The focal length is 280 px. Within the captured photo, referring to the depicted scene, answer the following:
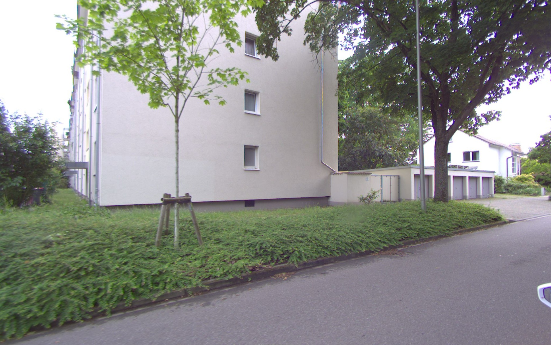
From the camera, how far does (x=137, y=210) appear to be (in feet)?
33.0

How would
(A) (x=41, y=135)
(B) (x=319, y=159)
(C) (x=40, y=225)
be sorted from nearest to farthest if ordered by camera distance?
(C) (x=40, y=225), (A) (x=41, y=135), (B) (x=319, y=159)

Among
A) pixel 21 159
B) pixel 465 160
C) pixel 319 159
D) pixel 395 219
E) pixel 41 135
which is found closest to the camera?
pixel 395 219

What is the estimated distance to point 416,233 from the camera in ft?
25.6

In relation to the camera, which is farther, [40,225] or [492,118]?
[492,118]

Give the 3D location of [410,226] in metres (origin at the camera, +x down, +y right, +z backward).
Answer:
(1.34, 3.61, -7.67)

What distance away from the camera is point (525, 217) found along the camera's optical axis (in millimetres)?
11908

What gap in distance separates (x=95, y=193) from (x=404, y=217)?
35.1 ft

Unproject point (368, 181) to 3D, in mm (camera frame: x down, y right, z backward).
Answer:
(414, 5763, -17853)

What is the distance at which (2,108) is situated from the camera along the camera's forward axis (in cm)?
974

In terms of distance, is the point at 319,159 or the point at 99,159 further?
the point at 319,159

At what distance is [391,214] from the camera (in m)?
7.95

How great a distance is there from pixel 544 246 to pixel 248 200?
433 inches

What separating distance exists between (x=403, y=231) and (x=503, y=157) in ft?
139

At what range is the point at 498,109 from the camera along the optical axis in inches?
498

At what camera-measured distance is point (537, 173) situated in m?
50.0

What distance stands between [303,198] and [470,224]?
8640 millimetres

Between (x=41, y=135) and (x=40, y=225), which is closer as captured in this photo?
(x=40, y=225)

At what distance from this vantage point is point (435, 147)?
11.9 metres

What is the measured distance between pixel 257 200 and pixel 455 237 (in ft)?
29.8

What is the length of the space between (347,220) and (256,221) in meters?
2.39

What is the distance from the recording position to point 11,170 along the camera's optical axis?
1005 centimetres

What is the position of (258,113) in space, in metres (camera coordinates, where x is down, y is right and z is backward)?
(-2.99, -0.98, -14.45)
